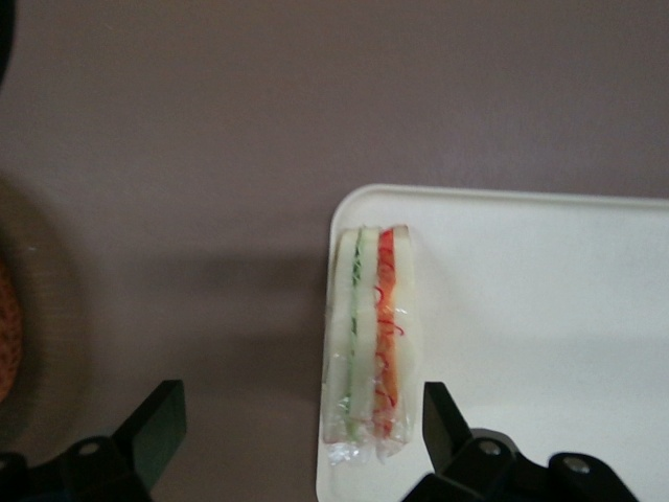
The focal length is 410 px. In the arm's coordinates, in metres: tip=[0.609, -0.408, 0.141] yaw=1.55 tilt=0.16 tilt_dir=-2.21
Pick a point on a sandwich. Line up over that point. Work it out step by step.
Sandwich: at (373, 343)
Spot straight below the gripper: (331, 338)
Error right in the image: about 0.024 m
Error up in the image: about -0.003 m
Image right, in the arm's axes = (cos(yaw), sin(yaw)) = (cos(1.55), sin(1.55)) = (0.021, 1.000)
Image up, in the arm's axes = (-sin(yaw), cos(yaw)) = (-1.000, 0.021)
Move = error right * image right + error up * image up = 0.024 * (0.021, 1.000) + (-0.003) * (-1.000, 0.021) = (0.004, 0.024) m
Goal = tip + move = (0.609, -0.408) + (0.004, 0.024) = (0.613, -0.384) m
Distance to move = sqrt(0.004^2 + 0.024^2) = 0.024 m
Lined up already (within 0.02 m)? 0.024 >= 0.02, so no
